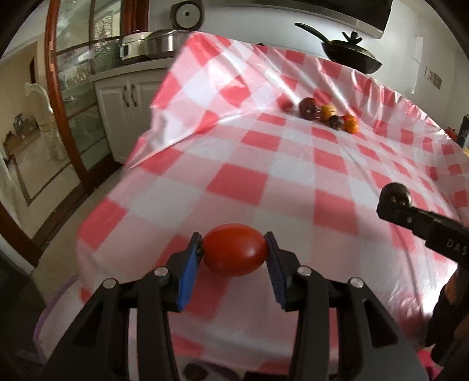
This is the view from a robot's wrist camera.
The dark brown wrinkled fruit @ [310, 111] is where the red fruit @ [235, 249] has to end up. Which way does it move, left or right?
right
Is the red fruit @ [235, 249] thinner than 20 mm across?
no
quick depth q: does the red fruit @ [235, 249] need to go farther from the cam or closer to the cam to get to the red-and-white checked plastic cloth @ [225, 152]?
farther
